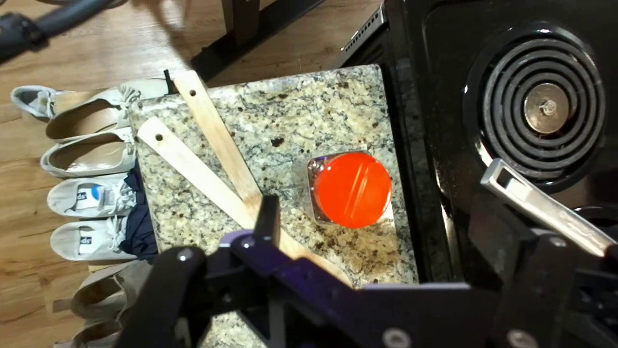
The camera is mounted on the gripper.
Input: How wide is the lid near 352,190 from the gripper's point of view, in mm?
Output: Roughly 54 mm
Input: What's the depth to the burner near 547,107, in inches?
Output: Roughly 14.7 in
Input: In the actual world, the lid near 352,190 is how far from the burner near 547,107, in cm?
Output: Roughly 26.3 cm
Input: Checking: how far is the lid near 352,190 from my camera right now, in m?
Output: Roughly 0.254 m
